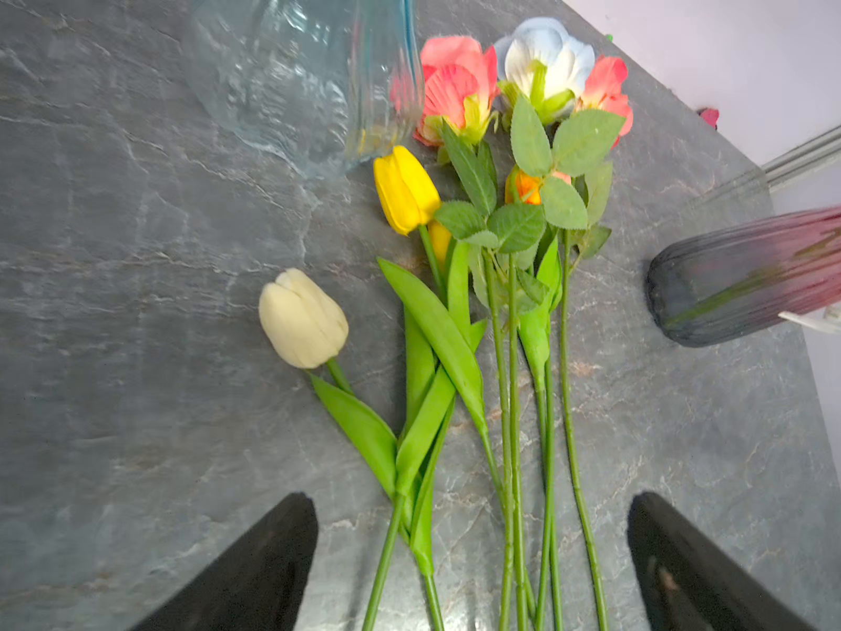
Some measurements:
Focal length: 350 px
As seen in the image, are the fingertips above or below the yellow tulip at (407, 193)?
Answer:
below
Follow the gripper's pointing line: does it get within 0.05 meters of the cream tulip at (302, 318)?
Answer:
nope
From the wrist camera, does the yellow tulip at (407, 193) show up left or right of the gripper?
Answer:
left
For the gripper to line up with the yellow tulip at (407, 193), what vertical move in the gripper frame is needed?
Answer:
0.053 meters up
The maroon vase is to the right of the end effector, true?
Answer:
yep
